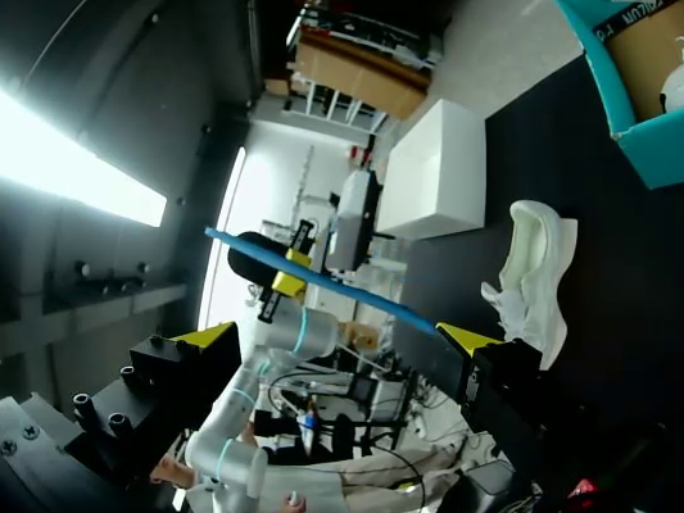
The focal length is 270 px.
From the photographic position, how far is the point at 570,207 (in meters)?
0.33

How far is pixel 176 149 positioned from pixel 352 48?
120.63 inches

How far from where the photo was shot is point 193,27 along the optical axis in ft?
7.50

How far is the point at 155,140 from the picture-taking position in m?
2.83

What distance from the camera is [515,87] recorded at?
4.303 feet

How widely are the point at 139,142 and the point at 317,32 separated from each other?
262.0cm

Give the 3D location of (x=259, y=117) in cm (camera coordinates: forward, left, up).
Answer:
(471.0, 163.7, 273.7)

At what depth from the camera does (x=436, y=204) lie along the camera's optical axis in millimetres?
533

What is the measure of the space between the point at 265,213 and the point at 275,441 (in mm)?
4477

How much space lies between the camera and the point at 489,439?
1.05m

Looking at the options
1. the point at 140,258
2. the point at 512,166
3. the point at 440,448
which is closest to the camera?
the point at 512,166

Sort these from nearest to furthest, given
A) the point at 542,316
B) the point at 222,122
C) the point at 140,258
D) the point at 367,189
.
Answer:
the point at 542,316, the point at 367,189, the point at 140,258, the point at 222,122

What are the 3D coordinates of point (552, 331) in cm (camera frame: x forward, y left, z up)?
(30.5, -31.2, -12.1)

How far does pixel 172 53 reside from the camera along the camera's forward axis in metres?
2.23

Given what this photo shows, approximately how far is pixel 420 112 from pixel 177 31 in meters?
3.41

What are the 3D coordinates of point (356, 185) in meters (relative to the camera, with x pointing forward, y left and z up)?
(1.805, -0.097, 0.483)

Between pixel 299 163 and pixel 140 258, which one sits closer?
pixel 140 258

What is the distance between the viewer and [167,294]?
3.78 metres

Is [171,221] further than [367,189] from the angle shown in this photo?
Yes

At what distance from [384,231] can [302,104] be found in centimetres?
501.3

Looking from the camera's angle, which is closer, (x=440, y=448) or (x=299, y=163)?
(x=440, y=448)

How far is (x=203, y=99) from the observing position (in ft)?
12.23

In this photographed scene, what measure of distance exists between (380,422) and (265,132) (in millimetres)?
5093
